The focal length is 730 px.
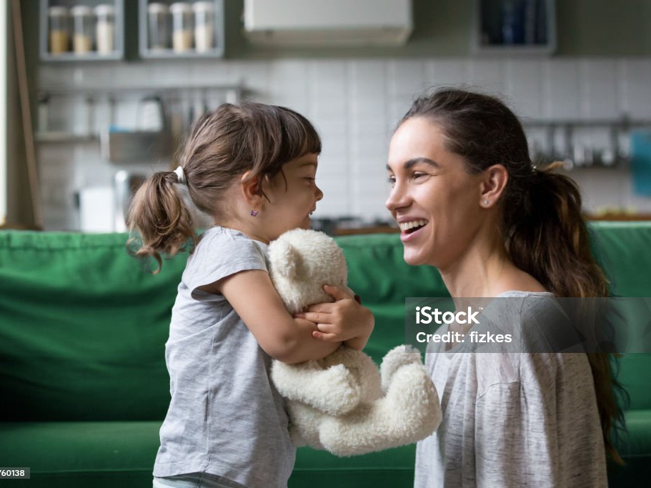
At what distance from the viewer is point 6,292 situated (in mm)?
1828

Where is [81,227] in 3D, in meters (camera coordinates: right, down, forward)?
(-1.53, -0.10, 4.60)

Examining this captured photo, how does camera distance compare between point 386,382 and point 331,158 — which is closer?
point 386,382

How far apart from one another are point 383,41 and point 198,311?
398 cm

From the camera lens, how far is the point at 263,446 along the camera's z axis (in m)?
1.01

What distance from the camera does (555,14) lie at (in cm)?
485

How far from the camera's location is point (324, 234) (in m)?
1.05

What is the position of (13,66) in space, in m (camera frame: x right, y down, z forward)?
(-1.93, -1.10, 4.56)

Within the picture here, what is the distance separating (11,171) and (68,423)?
3.15 metres

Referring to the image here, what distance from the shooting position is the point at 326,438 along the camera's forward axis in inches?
38.3

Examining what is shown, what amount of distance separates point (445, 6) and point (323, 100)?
1.02 m

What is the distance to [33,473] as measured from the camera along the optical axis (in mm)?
1460

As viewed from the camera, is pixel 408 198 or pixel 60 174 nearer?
pixel 408 198

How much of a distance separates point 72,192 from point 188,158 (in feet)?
12.6

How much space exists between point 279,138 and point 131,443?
0.80 metres

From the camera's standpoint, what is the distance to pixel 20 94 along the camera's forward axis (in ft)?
15.2

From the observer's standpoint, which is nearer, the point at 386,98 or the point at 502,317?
the point at 502,317

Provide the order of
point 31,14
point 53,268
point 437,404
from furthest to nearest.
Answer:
1. point 31,14
2. point 53,268
3. point 437,404

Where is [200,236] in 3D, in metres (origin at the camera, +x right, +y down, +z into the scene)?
(-0.20, -0.01, 1.21)

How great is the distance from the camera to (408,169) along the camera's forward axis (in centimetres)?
113

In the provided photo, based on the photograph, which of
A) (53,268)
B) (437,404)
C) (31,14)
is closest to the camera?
(437,404)

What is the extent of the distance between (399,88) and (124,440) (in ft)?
12.1

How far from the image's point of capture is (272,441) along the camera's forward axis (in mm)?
1013
